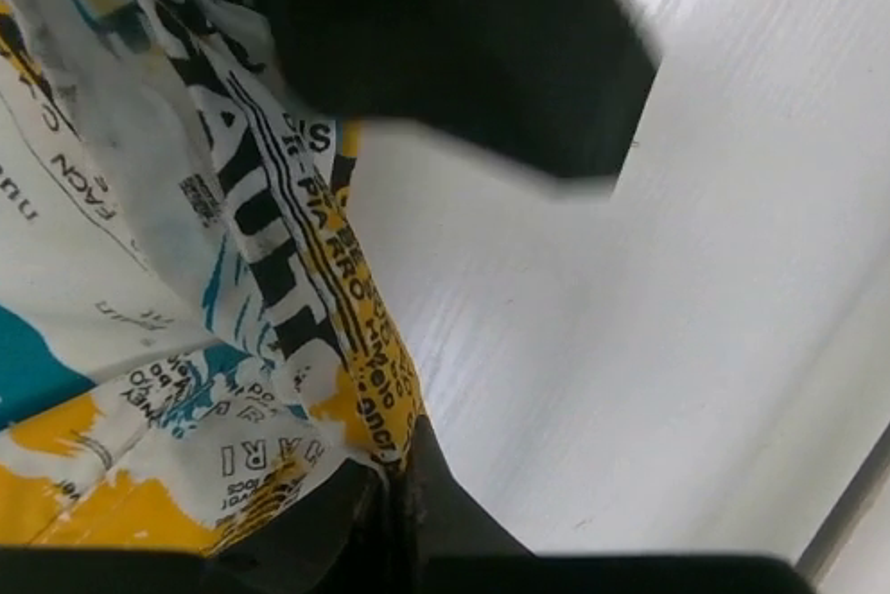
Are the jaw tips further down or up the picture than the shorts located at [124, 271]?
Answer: Down
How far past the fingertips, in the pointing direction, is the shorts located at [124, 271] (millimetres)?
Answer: 37 millimetres
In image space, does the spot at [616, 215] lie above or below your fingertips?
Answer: Above
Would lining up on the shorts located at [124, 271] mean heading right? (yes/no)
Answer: No
